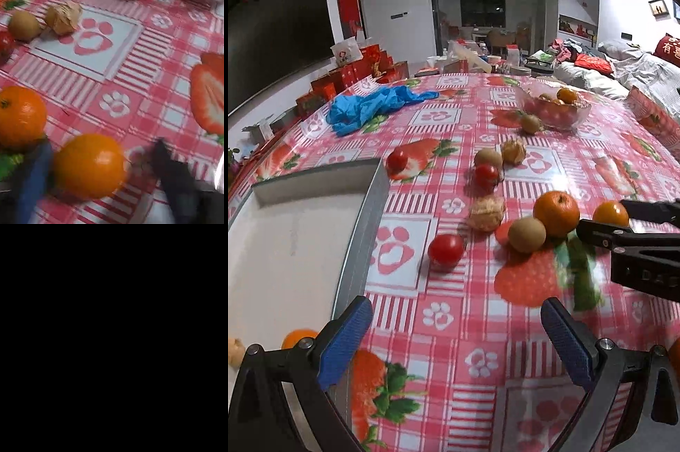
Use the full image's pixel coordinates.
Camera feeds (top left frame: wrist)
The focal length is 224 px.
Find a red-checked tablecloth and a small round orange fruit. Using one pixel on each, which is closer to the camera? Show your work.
Red-checked tablecloth: pixel (179, 72), depth ≈ 15.7 cm
Small round orange fruit: pixel (89, 164), depth ≈ 9.4 cm
Depths: 9.4 < 15.7
Closer to the camera: small round orange fruit
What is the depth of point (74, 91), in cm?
15.1
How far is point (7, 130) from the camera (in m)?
0.110
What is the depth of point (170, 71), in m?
0.158
